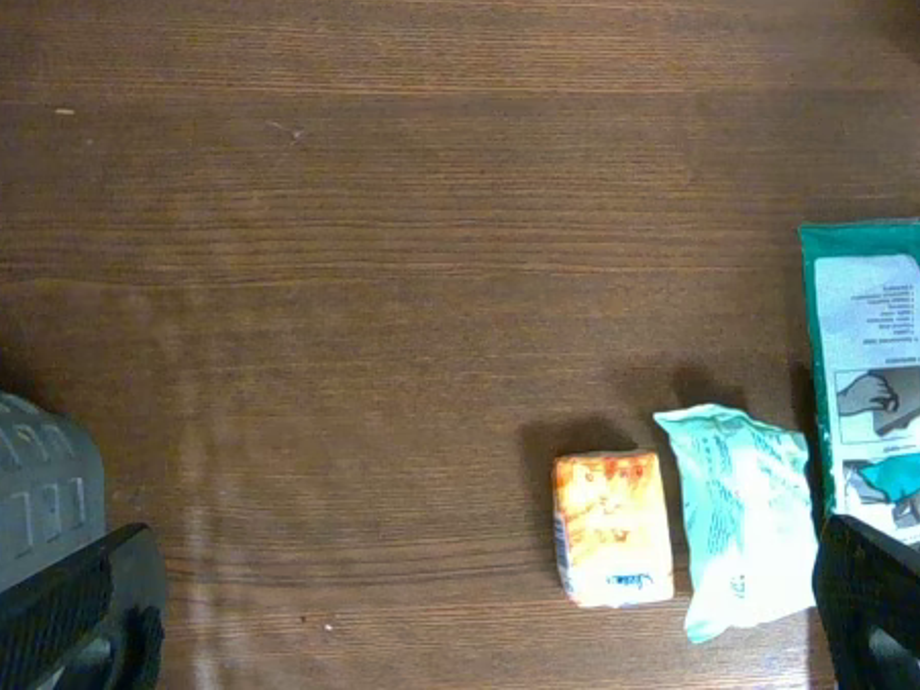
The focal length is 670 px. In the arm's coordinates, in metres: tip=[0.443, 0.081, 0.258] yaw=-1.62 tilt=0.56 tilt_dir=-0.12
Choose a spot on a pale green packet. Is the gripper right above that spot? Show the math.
Pale green packet: at (747, 507)
Spot straight below the gripper: (469, 434)
Gap right in the image ≈ 0.135 m
Gap up in the image ≈ -0.030 m
Image right, in the arm's axes = (cos(yaw), sin(yaw)) = (cos(-1.62), sin(-1.62)) = (-0.049, -0.999)
Image up, in the arm's axes = (-sin(yaw), cos(yaw)) = (0.999, -0.049)
Move = gap right × image right + gap up × image up = 0.135 × (-0.049, -0.999) + (-0.030) × (0.999, -0.049) = (-0.037, -0.133) m
Goal = tip + move = (0.443, 0.081) + (-0.037, -0.133) = (0.406, -0.052) m
Distance to move = √((-0.037)² + (-0.133)²) = 0.138 m
Lined up (within 0.02 m)? 0.138 ≥ 0.02, so no
